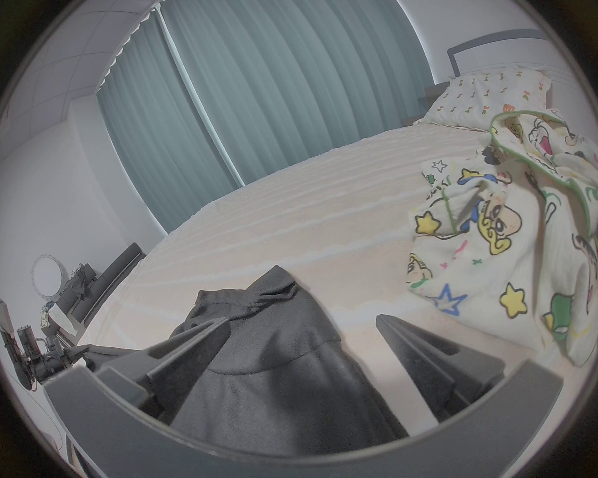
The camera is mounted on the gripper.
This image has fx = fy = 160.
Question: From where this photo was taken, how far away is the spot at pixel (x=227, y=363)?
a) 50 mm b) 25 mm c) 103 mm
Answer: c

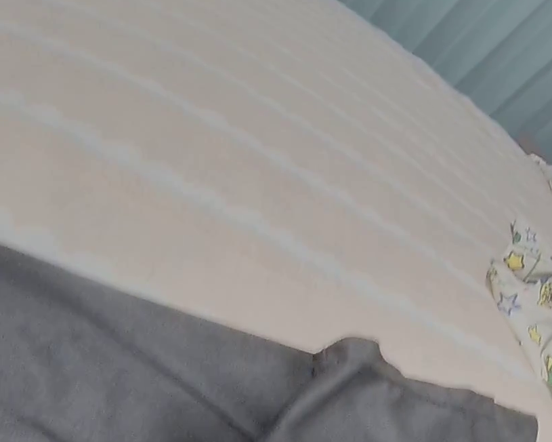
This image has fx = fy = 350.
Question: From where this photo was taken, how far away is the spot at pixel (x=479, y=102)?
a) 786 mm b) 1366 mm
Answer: b

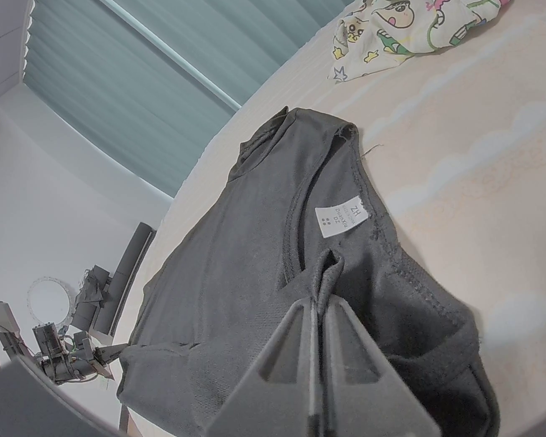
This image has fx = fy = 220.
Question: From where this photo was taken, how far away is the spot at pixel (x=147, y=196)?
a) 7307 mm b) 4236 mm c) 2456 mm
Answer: c

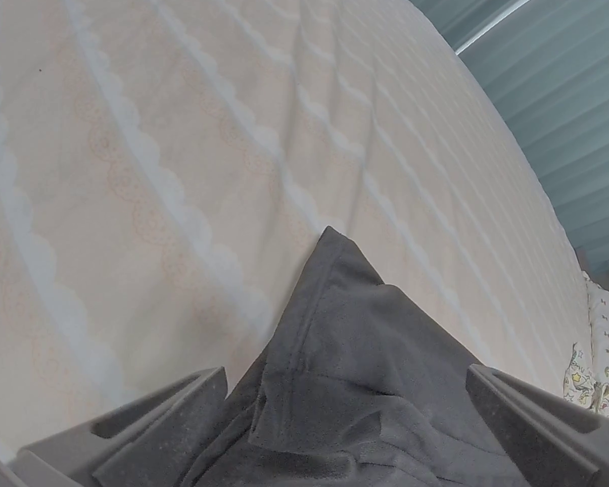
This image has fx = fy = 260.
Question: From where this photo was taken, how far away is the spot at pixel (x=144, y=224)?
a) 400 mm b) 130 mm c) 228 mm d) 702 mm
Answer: b

